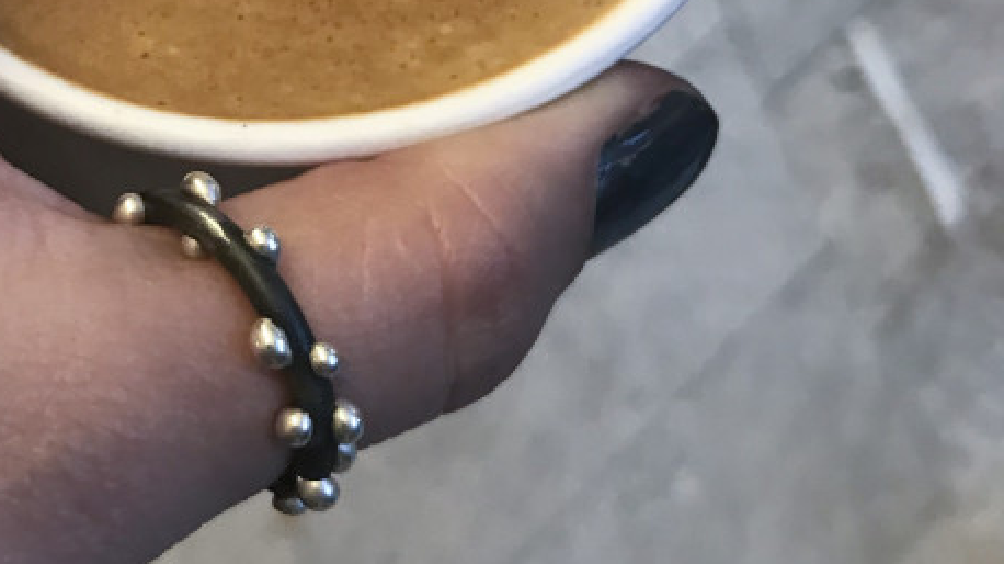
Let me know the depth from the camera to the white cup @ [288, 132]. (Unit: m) 0.193 m.
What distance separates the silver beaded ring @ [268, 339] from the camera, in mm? 182 mm.
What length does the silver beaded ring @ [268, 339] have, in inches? 1.0 in.
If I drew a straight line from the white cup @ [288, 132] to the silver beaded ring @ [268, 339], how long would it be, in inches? 0.7 in.
